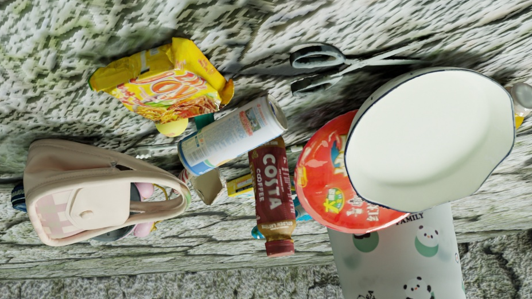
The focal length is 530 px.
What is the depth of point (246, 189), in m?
1.02
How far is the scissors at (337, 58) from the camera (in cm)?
57.3
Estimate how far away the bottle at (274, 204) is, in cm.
77.5
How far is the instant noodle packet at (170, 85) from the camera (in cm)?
54.2
